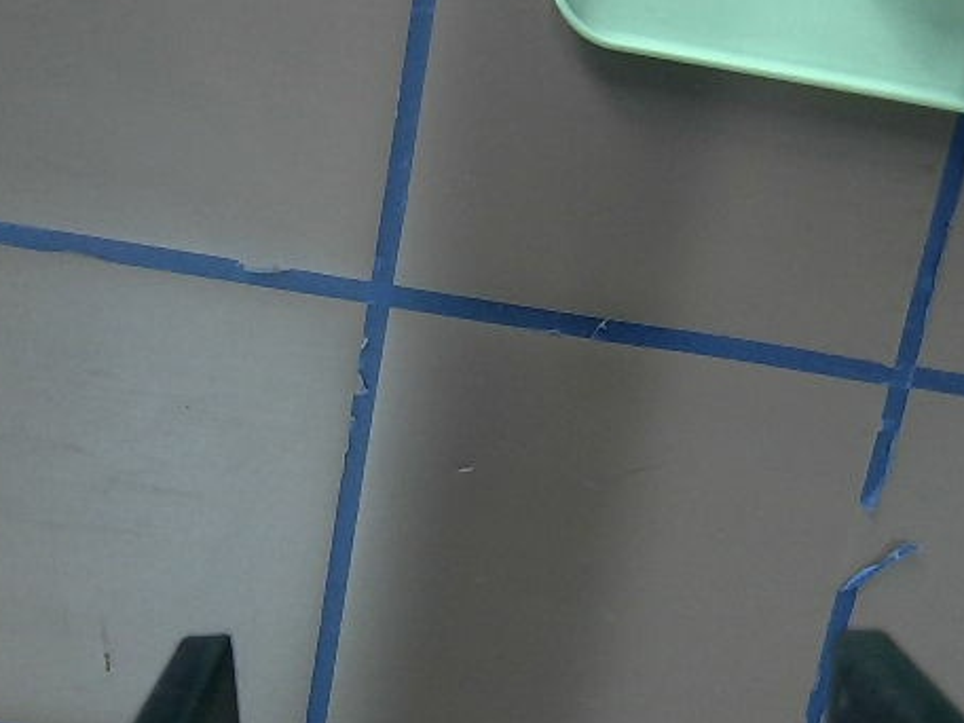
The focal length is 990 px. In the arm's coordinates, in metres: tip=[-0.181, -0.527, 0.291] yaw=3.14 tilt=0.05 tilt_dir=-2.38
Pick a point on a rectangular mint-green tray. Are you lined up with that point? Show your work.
Rectangular mint-green tray: pixel (833, 1)
Where the gripper would land: (476, 397)
Offset right in the picture ≈ 0.151 m
Offset up in the picture ≈ 0.164 m
Picture right, in the arm's axes = (cos(yaw), sin(yaw)) = (cos(3.14), sin(3.14)) = (-1.000, 0.002)
Picture up, in the arm's axes = (-sin(yaw), cos(yaw)) = (-0.002, -1.000)
Move = offset right × picture right + offset up × picture up = 0.151 × (-1.000, 0.002) + 0.164 × (-0.002, -1.000) = (-0.151, -0.164) m
Goal = tip + move = (-0.181, -0.527) + (-0.151, -0.164) = (-0.332, -0.691) m
Length of the move = √((-0.151)² + (-0.164)²) = 0.223 m
Lined up (within 0.02 m)? 0.223 ≥ 0.02, so no
